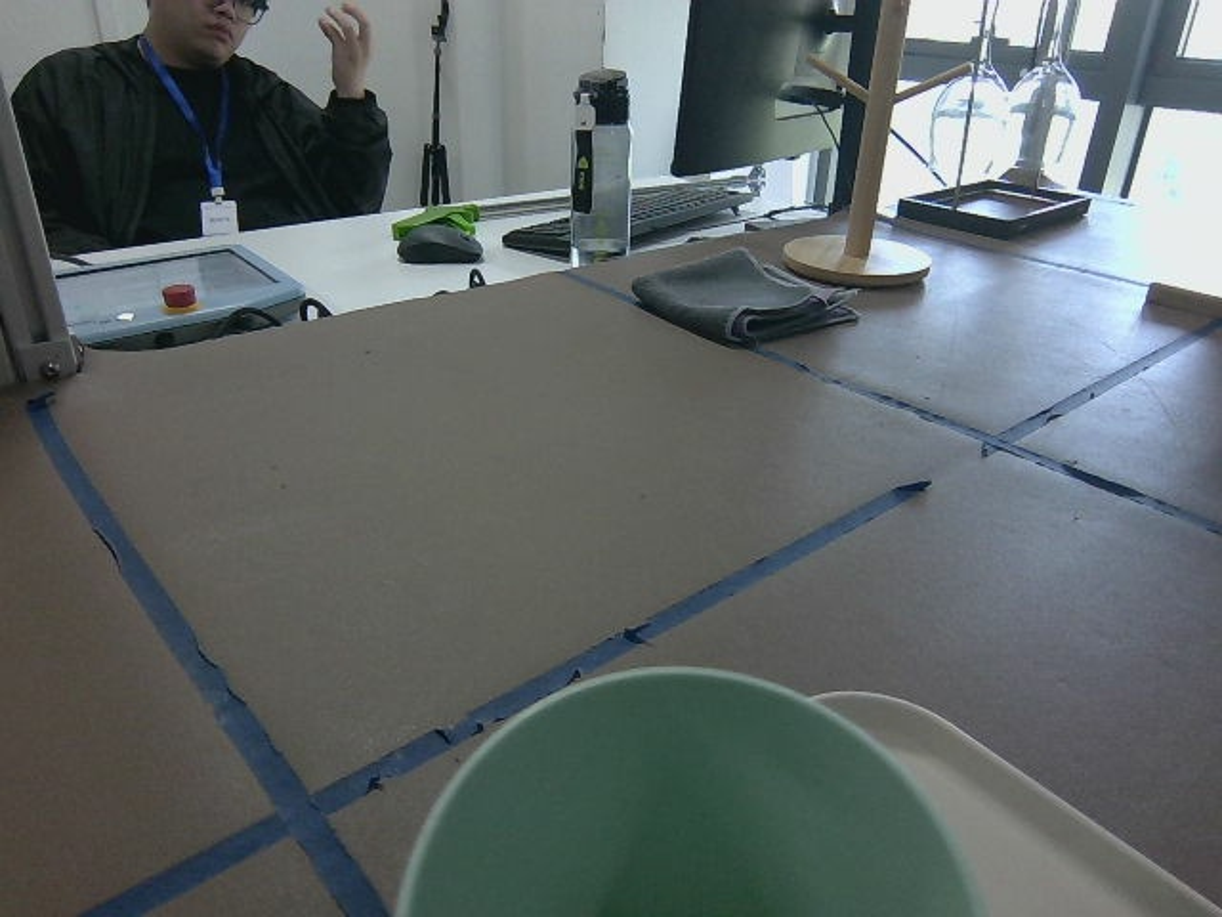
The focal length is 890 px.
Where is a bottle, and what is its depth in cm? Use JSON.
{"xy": [600, 214], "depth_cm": 100.2}
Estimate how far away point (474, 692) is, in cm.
30.2
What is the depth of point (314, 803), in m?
0.26
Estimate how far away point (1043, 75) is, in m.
1.03
